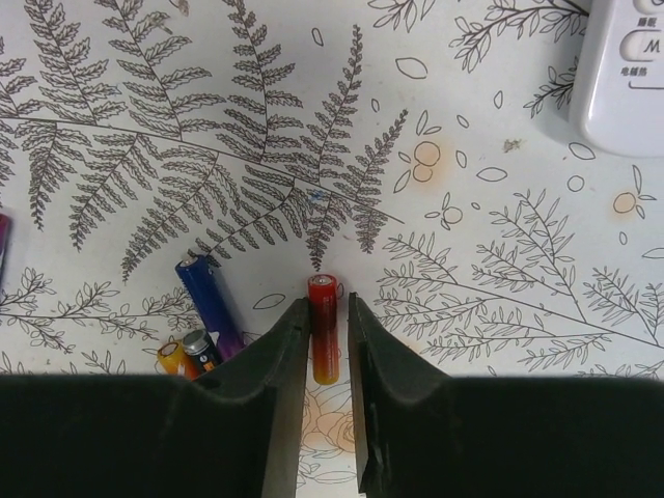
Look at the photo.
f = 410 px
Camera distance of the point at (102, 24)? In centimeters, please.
~11.0cm
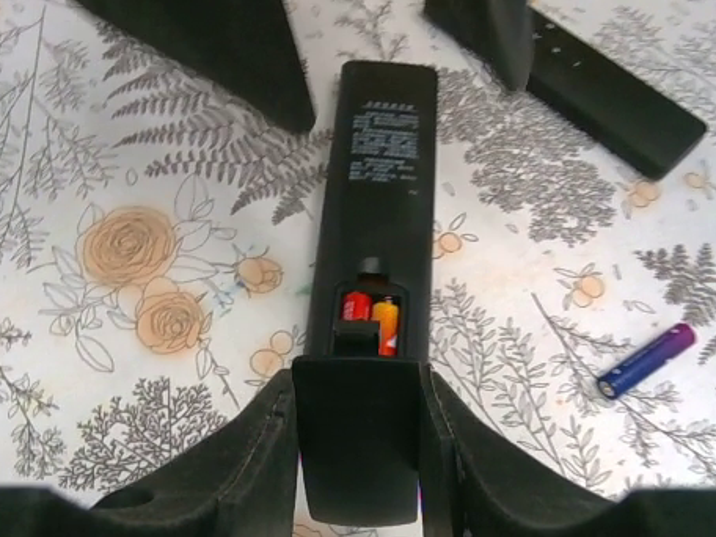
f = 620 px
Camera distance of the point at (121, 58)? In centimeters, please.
~31.2cm
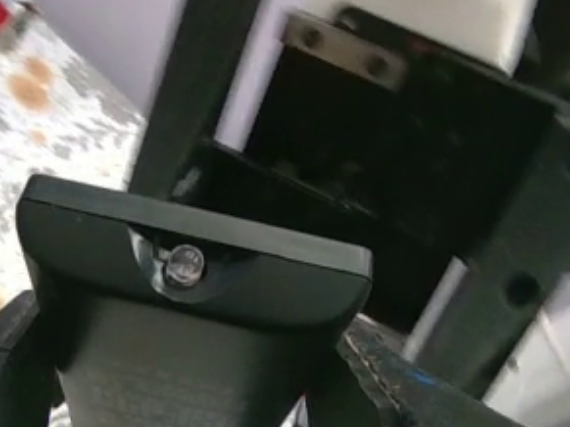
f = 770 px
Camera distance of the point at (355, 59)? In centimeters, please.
~21.1cm
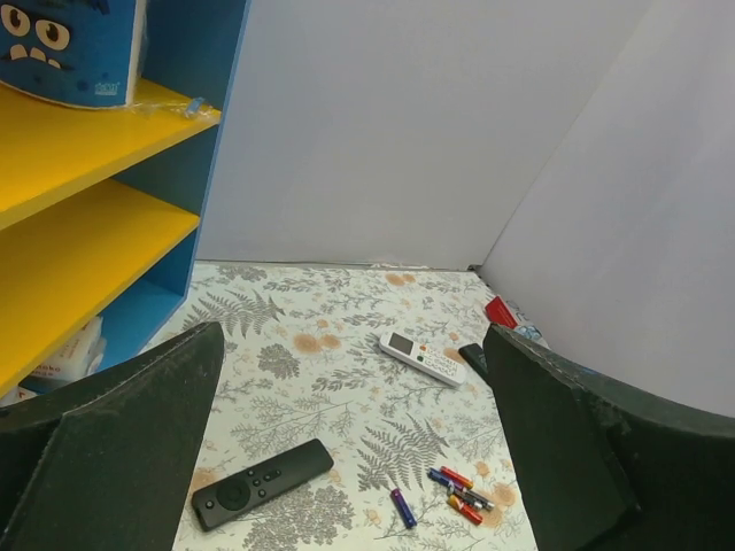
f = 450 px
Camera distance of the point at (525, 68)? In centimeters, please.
~76.5cm
